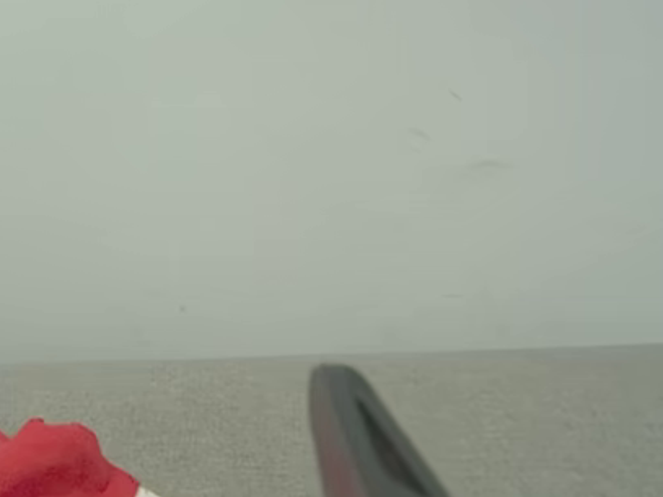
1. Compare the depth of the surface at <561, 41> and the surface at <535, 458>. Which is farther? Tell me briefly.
The surface at <561, 41>, I'd say.
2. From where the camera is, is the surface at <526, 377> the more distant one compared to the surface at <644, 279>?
Nope
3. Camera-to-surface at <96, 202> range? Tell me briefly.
About 593 mm.
